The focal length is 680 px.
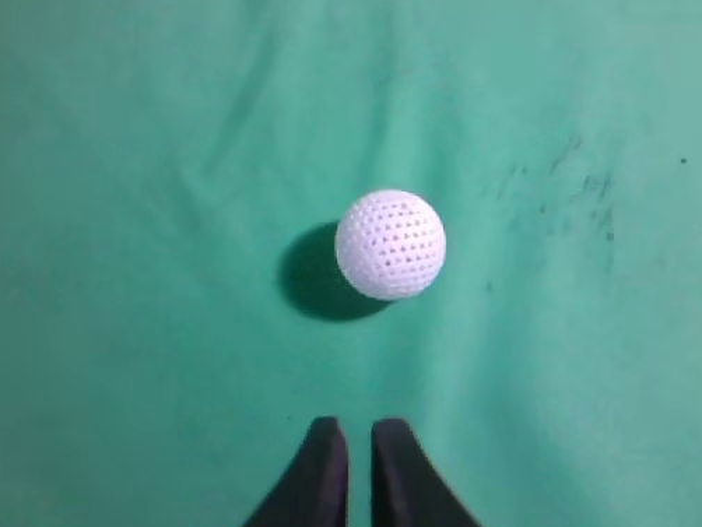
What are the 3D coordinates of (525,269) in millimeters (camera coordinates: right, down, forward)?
(70, 2, 274)

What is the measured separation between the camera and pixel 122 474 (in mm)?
246

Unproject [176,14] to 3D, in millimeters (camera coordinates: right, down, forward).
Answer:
(-77, -110, 307)

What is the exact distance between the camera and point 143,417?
0.252 metres

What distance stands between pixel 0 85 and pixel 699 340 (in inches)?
11.95

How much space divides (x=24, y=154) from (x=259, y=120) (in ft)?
0.319

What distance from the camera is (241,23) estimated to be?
0.306 meters

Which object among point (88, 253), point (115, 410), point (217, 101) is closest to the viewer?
point (115, 410)

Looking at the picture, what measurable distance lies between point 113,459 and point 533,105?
21.8 cm

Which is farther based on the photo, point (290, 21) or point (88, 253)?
point (290, 21)

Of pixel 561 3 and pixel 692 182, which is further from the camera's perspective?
pixel 561 3

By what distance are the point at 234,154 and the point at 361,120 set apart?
56 millimetres

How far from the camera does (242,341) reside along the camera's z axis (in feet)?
0.855

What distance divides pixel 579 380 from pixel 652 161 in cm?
9.7

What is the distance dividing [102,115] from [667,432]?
0.258 meters

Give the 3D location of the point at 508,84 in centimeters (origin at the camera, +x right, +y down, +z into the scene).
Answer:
(6.8, -7.7, 29.7)

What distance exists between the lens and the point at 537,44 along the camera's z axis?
0.990 ft

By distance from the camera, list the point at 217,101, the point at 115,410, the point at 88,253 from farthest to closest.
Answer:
1. the point at 217,101
2. the point at 88,253
3. the point at 115,410

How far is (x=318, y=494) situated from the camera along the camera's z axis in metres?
0.089

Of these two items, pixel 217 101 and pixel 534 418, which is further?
pixel 217 101

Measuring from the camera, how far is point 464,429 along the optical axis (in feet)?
0.846

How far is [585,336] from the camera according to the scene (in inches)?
10.47

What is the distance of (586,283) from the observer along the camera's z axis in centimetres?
27.2
